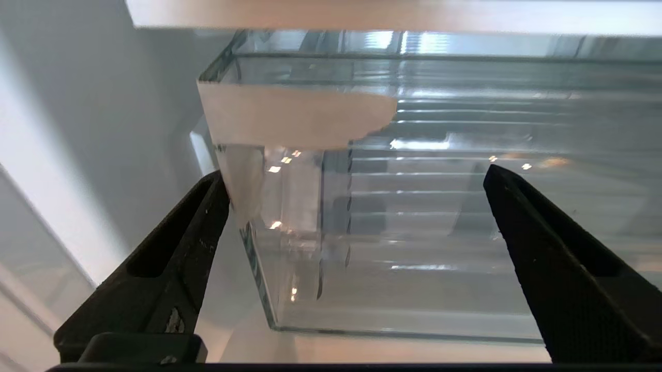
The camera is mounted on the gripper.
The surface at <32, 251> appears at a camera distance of 0.138 m.
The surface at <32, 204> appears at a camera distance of 0.123 m.
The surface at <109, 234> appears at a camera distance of 0.139 m.
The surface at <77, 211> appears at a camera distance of 0.129 m.
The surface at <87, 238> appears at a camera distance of 0.137 m.
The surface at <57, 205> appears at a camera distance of 0.126 m.
